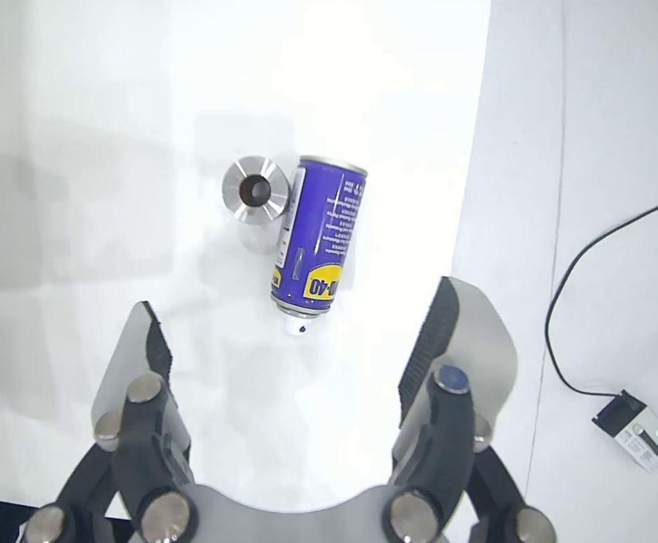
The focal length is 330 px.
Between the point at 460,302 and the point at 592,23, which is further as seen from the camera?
the point at 592,23

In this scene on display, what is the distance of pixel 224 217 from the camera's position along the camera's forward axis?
0.785 ft

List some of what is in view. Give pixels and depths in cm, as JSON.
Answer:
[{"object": "small adapter", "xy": [635, 431], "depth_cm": 92.4}, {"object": "short metal cylinder", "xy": [254, 193], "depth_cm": 19.3}]

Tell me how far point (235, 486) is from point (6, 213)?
0.297 m

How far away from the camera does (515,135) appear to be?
0.812 m

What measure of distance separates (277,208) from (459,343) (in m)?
0.132

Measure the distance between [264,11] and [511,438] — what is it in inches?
44.31

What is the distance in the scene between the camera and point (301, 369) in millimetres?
269

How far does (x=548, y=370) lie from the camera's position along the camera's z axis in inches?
36.31

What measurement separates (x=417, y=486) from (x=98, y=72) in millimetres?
293

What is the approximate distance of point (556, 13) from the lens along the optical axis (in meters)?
0.773

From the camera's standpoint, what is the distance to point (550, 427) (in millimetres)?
953

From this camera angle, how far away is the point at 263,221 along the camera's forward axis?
198mm

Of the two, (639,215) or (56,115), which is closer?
(56,115)

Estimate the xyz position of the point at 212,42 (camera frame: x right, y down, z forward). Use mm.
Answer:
(-80, -153, 215)

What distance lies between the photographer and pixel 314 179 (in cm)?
19.8

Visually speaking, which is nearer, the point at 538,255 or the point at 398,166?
the point at 398,166

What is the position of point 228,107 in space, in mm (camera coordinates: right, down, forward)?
(-71, -111, 224)
